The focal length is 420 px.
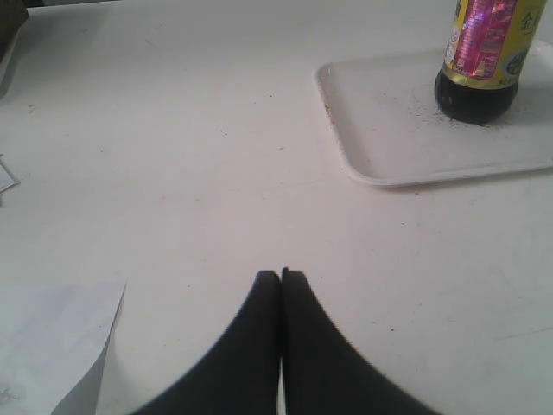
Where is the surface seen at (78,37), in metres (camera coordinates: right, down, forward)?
(-0.252, -0.193, 0.550)

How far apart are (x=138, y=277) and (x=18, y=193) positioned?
0.14 metres

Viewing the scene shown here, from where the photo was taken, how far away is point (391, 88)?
422mm

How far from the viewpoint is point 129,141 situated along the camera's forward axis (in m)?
0.39

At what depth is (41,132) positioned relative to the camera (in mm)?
407

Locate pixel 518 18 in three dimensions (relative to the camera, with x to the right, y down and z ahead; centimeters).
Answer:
(17.2, -12.0, 30.3)

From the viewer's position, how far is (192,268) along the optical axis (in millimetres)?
283

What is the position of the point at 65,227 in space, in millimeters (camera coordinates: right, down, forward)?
(-155, 29, 316)

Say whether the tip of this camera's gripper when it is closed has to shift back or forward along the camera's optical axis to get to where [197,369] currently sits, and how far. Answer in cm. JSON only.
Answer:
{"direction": "back", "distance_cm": 4.8}

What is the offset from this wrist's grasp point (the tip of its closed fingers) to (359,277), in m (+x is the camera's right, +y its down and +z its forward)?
(0.052, 0.024, 0.150)

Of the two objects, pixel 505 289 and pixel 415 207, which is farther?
pixel 415 207

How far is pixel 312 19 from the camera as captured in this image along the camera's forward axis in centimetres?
55.3

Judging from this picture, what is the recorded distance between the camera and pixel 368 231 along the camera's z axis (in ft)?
0.97

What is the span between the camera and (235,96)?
434 mm

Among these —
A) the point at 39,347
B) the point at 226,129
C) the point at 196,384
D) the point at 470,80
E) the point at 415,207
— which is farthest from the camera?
the point at 226,129

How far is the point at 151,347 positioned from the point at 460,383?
167 mm

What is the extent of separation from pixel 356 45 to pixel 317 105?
13.1 cm

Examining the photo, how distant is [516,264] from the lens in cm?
27.1

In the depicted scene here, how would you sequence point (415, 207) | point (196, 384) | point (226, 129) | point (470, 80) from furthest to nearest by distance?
point (226, 129) > point (470, 80) > point (415, 207) > point (196, 384)

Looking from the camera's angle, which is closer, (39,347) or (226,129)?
(39,347)

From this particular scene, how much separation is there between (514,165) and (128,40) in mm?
454

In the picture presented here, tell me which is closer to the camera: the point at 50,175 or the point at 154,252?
the point at 154,252

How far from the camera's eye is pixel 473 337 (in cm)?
23.8

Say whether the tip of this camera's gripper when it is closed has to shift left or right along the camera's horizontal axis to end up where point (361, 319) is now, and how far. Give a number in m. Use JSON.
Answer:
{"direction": "right", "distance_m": 0.049}

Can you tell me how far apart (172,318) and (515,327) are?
0.648ft

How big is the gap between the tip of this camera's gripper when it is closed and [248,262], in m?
0.17

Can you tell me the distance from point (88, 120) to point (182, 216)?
173mm
